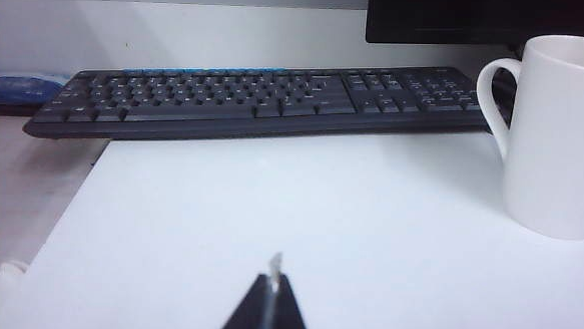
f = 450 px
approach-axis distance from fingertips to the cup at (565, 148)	174 millimeters
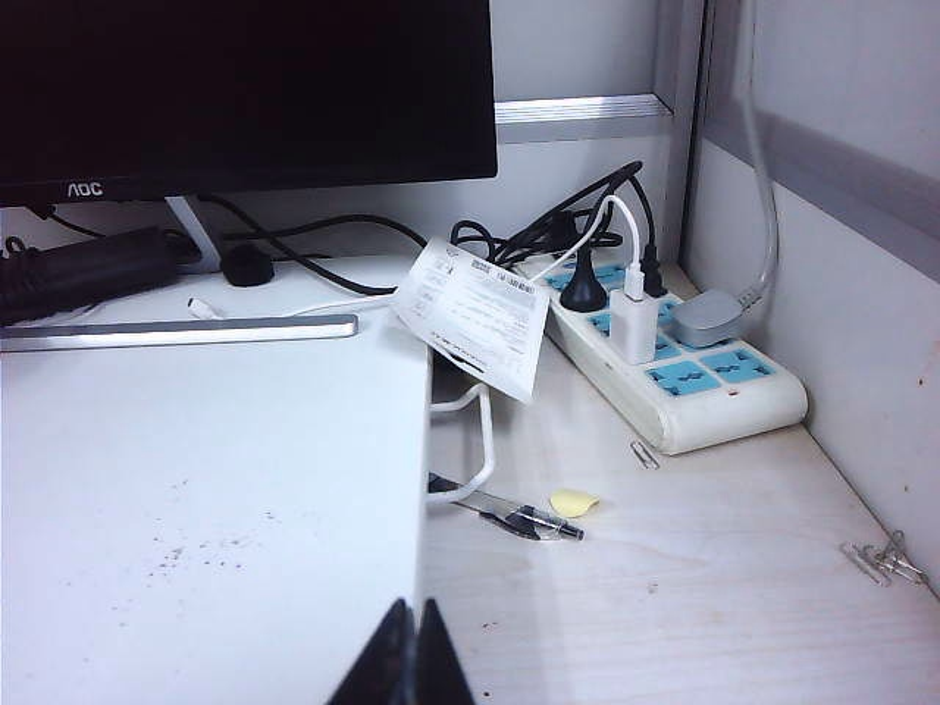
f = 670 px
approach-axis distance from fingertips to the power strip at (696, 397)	258 millimeters
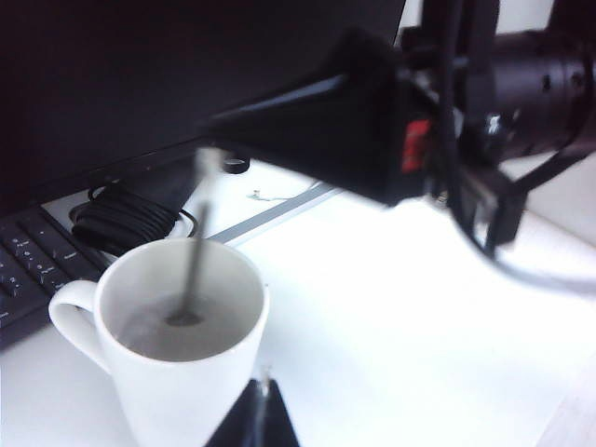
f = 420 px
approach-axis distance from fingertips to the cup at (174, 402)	71 millimeters
